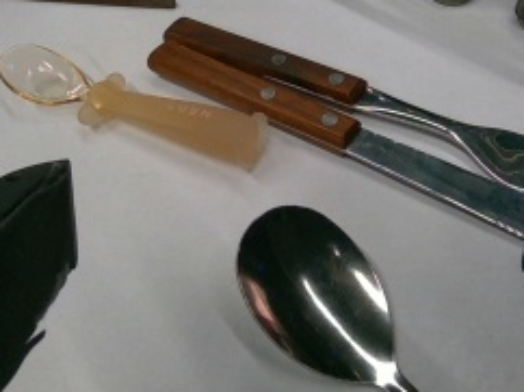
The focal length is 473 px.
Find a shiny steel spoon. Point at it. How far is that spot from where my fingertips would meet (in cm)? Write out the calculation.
Where the fingertips would meet: at (287, 168), depth ~ 11.2 cm
Shiny steel spoon: at (317, 297), depth ~ 12.2 cm
Ahead = object depth - fingertip depth = 12.2 - 11.2 = 1.0 cm
Right of the fingertips ~ 0.8 cm
Down from the fingertips ~ 3.4 cm
Straight-line distance = sqrt(ahead**2 + right**2 + down**2) = sqrt(1.0**2 + 0.8**2 + 3.4**2) = 3.6 cm
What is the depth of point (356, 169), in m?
0.16
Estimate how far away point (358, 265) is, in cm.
13.0
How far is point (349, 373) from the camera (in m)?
0.12
